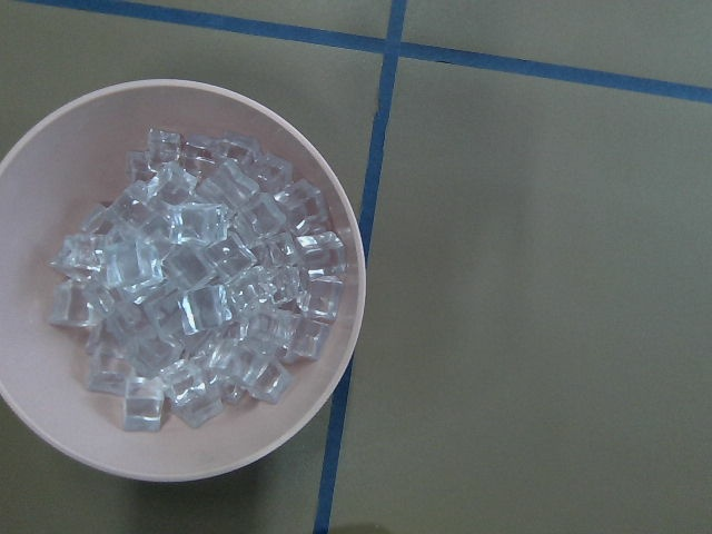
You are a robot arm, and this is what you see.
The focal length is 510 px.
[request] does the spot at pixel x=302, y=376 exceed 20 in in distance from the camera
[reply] no
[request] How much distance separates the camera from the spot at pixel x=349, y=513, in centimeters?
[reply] Maybe 35.8 cm.
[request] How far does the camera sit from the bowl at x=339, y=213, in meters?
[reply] 0.274 m or so.
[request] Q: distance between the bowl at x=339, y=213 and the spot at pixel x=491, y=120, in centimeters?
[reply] Best guess: 14.7 cm.
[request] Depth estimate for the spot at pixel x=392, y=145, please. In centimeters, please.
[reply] The spot at pixel x=392, y=145 sits about 35.4 cm away.
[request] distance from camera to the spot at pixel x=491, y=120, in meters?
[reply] Depth: 0.353 m.
